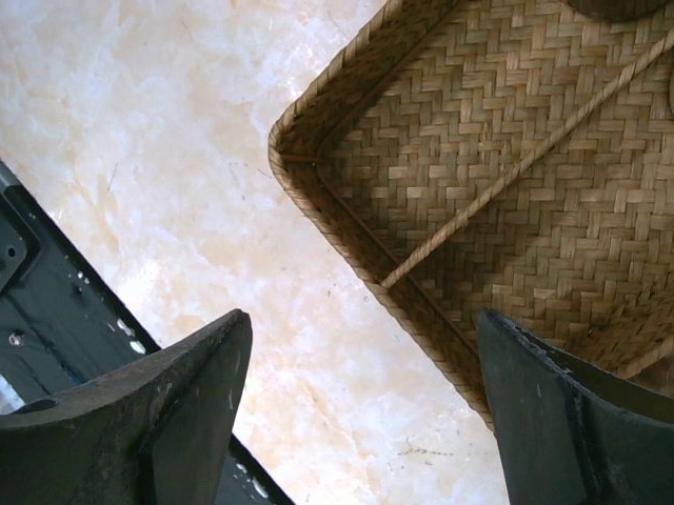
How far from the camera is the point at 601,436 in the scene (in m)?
0.066

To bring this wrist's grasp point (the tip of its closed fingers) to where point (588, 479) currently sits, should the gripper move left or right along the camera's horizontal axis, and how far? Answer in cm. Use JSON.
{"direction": "right", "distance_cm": 3.2}

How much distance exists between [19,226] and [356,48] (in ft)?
0.928

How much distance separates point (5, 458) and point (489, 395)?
116 mm

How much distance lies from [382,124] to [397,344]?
122mm

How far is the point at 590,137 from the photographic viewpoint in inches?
8.14

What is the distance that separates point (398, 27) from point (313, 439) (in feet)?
0.772

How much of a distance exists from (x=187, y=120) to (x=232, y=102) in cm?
3.2

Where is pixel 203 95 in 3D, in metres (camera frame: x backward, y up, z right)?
(-0.277, 0.093, -0.078)

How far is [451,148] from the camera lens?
0.755ft

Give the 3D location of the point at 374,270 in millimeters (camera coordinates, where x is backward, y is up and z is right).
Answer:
(-201, -8, 17)

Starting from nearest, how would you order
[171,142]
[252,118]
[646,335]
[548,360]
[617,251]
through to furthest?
[548,360]
[646,335]
[617,251]
[252,118]
[171,142]

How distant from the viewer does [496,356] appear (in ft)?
0.408

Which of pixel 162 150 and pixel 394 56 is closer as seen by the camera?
pixel 394 56

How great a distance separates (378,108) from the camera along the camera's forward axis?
24.0cm

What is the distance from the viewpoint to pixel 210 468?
11.4 cm

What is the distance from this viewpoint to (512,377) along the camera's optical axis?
0.110m

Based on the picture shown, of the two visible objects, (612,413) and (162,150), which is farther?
(162,150)

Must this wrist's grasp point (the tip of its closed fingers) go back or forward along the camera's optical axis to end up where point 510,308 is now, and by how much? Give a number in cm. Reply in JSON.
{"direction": "forward", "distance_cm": 8.2}

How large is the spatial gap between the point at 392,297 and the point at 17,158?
296 millimetres

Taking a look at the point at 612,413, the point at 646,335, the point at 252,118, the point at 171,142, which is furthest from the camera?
the point at 171,142

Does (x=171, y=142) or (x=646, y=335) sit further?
(x=171, y=142)

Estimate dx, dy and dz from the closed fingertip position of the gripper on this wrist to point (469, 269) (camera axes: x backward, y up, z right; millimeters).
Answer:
(-87, 12, 61)

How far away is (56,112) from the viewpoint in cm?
31.6

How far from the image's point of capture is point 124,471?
76mm

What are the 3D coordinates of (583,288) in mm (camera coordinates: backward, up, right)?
(-216, -18, 123)

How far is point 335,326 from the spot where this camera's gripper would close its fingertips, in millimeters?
123
